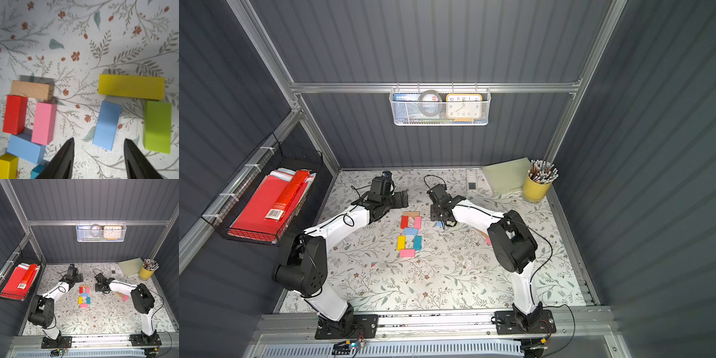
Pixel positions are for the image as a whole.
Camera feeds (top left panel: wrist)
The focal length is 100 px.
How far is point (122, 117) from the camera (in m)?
0.154
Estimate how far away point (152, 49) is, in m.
0.153
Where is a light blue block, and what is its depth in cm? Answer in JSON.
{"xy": [107, 125], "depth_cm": 14.2}
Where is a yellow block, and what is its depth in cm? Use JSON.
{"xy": [131, 86], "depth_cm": 14.1}
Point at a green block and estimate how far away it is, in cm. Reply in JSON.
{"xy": [157, 127], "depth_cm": 13.0}
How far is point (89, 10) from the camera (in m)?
0.177
